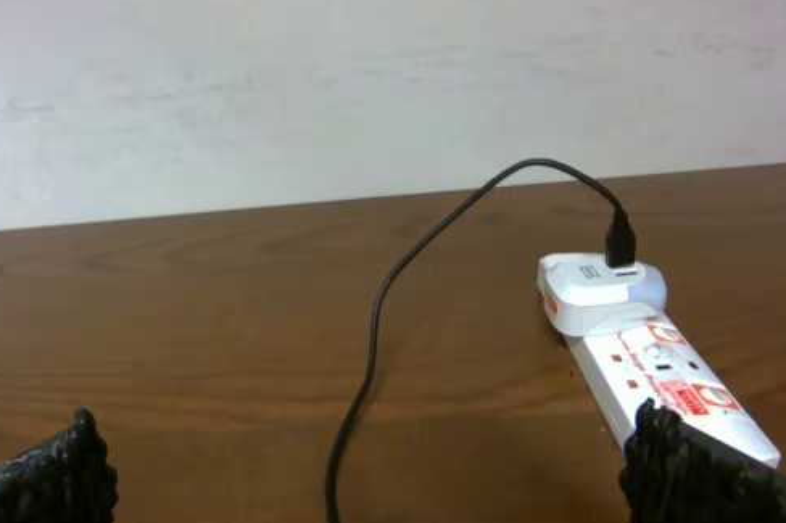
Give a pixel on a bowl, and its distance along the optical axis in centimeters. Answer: no bowl in view
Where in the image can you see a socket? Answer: <648, 356>
